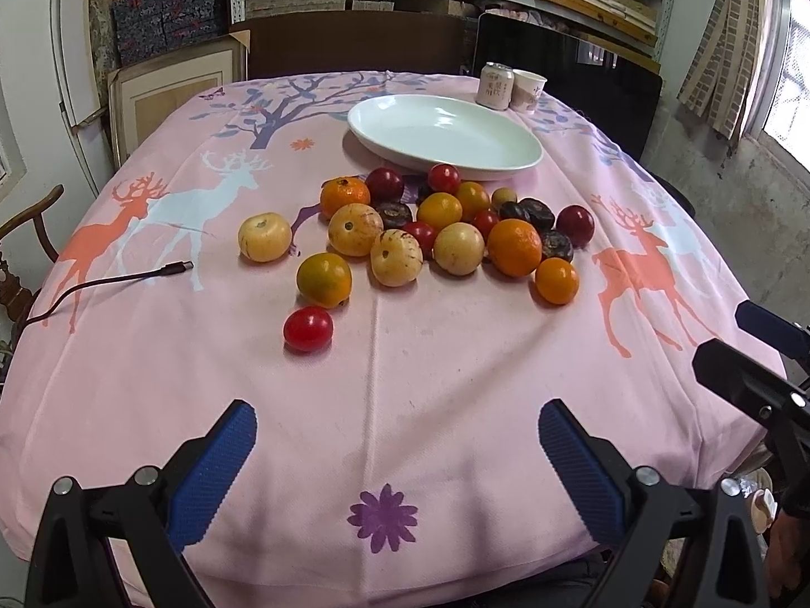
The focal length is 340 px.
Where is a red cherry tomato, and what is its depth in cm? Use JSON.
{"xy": [306, 329], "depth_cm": 20.2}
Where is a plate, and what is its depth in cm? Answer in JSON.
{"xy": [415, 132], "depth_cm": 43.2}
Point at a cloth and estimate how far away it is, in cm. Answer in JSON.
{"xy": [396, 481], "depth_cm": 16.2}
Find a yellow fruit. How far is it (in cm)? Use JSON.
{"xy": [266, 235], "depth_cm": 24.5}
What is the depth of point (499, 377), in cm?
20.9
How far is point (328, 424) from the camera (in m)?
0.184
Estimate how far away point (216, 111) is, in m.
0.489
